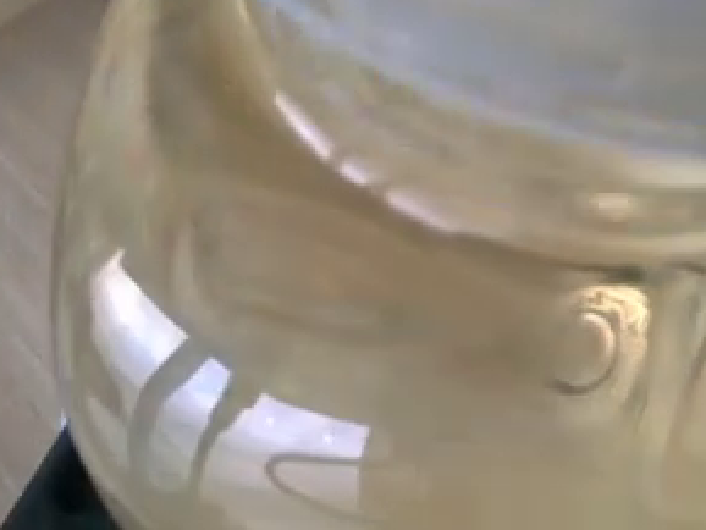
Between the spot at pixel (32,328) and the spot at pixel (35,3), the one that lies farther from the camera is the spot at pixel (35,3).
Checking the spot at pixel (1,284) against the spot at pixel (59,6), the one with less depth is the spot at pixel (1,284).
Relative to the camera, the spot at pixel (20,76) sits at a depth of 55.5 cm.
Measured in 3D, the distance from the spot at pixel (32,328) to the spot at pixel (59,6) is 28.9 cm.
As the crow flies, the spot at pixel (35,3) to the spot at pixel (1,284) is 25.0 cm.
